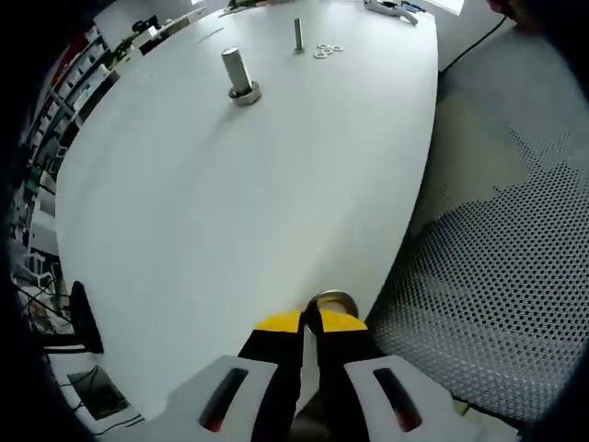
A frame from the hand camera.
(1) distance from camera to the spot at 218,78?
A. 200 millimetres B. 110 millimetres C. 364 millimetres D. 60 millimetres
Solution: A
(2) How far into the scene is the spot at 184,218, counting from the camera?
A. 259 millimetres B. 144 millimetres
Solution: B
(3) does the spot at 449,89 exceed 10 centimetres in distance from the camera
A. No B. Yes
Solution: B
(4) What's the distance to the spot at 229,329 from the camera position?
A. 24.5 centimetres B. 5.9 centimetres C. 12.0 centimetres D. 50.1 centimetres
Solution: C
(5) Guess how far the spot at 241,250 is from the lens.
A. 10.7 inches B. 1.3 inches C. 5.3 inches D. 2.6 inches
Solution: C
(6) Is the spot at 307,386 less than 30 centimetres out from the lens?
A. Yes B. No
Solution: A
